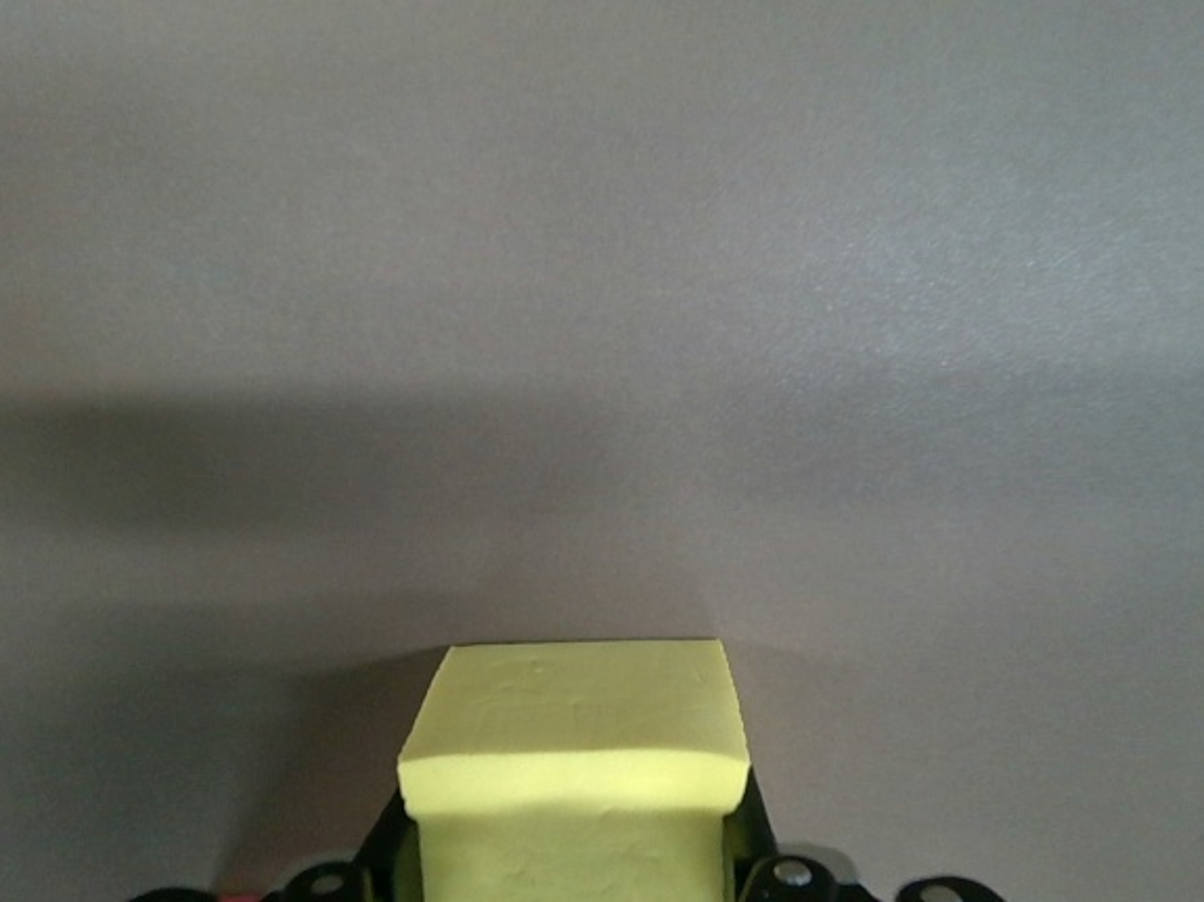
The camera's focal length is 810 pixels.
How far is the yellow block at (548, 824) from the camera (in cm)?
13.5
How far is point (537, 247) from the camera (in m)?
0.175
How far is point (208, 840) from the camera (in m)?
0.196
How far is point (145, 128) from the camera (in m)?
0.170
